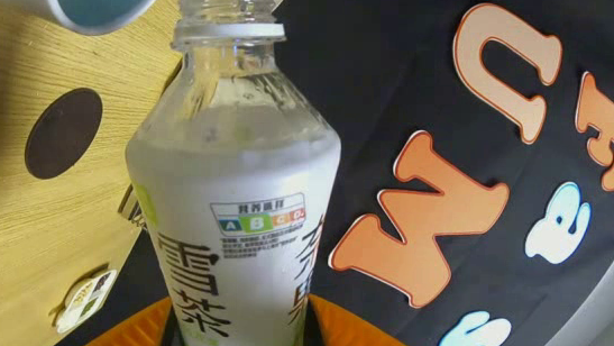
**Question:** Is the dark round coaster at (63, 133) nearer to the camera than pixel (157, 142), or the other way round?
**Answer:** It looks like pixel (157, 142) is nearer.

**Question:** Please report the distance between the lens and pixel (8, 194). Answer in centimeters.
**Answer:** Looks like 27.1 centimeters.

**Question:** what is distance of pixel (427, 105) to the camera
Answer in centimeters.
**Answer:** Estimated at 73.8 centimeters.

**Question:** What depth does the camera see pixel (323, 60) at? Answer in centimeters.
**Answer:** Its depth is about 71.6 centimeters.

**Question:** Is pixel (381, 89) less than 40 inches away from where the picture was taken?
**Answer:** yes

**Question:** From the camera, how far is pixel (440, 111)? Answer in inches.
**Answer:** Roughly 29.2 inches.

